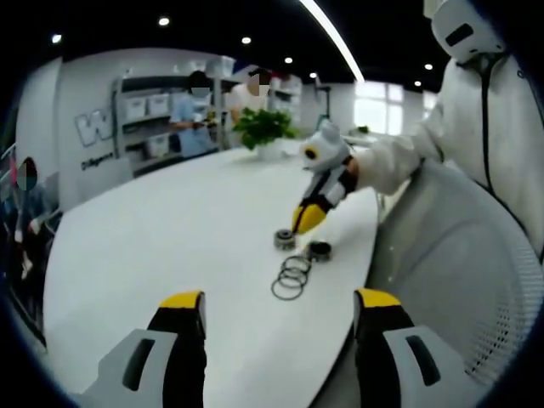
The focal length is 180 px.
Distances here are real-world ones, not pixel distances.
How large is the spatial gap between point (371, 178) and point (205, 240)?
1.117 ft

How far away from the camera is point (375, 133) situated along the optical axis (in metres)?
4.015

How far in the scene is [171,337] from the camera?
0.180ft

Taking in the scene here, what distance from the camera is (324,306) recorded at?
205 mm

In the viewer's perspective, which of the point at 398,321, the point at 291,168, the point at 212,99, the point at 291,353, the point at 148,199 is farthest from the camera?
the point at 212,99

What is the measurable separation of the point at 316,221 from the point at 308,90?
17.536 ft

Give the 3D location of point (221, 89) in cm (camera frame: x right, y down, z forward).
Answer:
(-89.1, -193.1, 237.1)

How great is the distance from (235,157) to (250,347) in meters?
1.101

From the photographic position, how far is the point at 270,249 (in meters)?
0.313

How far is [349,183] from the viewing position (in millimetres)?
282

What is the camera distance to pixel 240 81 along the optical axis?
2.367 meters

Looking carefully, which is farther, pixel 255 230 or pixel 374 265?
pixel 255 230

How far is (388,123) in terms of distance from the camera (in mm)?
3694

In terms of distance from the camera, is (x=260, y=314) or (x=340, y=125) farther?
(x=340, y=125)

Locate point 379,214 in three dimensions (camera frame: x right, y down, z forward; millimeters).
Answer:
(273, 15, 424)

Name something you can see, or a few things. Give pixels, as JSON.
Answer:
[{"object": "rings", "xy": [291, 275]}]

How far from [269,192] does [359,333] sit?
1.638 feet

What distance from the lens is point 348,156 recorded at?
0.295 m
